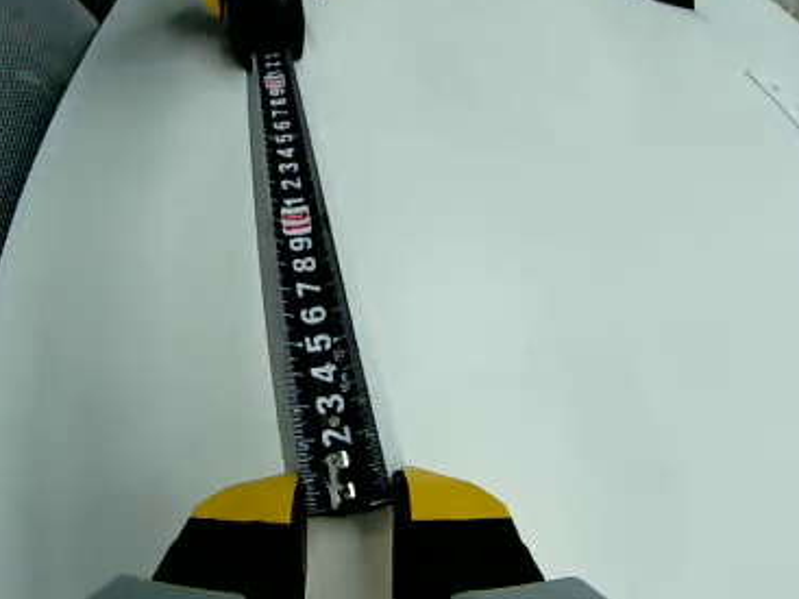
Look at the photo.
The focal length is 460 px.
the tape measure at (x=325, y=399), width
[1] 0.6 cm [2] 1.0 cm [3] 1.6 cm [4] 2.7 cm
[4]

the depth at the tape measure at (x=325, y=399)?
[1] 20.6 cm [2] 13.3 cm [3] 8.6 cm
[2]

